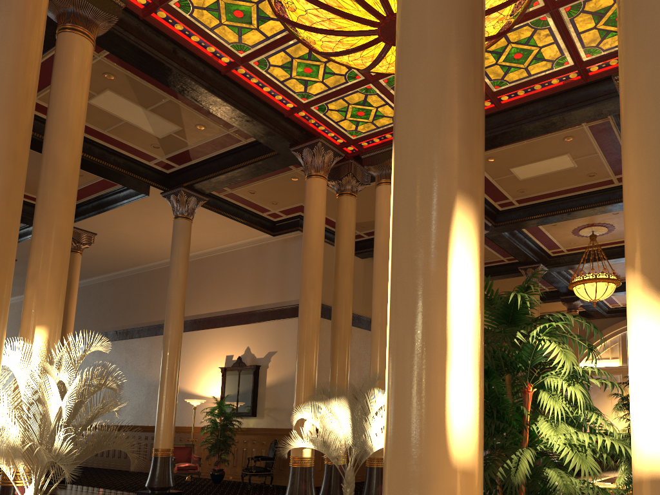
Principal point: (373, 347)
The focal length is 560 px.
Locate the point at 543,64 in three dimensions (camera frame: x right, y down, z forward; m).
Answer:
(2.20, -3.76, 7.45)

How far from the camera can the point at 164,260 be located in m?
17.0

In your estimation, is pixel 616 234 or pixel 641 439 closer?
pixel 641 439

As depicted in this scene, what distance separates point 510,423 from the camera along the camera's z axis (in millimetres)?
2445

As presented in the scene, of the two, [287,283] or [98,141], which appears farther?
[287,283]

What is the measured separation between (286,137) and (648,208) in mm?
8262

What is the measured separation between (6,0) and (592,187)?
989cm

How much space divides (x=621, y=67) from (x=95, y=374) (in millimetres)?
5112

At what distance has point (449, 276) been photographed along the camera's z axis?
1909mm

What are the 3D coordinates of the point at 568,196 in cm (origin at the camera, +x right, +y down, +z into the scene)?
(398, -312, 1157)

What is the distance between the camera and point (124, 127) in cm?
925

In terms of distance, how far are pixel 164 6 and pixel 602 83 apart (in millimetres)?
5733

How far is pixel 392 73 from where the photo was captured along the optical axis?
24.7ft

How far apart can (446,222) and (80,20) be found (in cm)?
591

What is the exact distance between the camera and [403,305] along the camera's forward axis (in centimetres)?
194

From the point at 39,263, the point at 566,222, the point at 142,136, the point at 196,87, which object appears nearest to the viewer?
the point at 39,263

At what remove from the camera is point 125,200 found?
459 inches

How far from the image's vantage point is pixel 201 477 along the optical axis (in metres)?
14.8

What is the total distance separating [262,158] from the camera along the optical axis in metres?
9.67

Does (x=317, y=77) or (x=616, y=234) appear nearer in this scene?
(x=317, y=77)

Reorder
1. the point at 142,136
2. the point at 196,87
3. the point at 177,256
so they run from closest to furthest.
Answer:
the point at 196,87, the point at 142,136, the point at 177,256

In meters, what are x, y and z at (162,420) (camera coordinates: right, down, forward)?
(-3.88, 1.35, 10.33)

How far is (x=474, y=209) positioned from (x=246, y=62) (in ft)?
22.0
